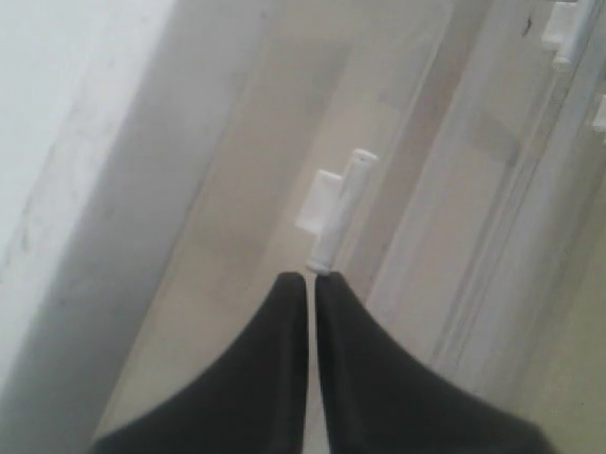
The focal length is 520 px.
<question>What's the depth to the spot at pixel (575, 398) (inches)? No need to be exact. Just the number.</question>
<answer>10</answer>
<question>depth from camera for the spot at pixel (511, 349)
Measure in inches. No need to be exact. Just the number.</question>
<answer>10</answer>
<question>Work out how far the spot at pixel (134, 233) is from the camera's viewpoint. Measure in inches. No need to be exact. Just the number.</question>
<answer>3</answer>
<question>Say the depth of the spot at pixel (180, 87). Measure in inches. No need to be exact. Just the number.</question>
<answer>3</answer>
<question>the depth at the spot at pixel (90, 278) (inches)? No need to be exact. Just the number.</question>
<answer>3</answer>
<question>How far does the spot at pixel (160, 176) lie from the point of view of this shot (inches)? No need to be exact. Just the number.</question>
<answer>3</answer>
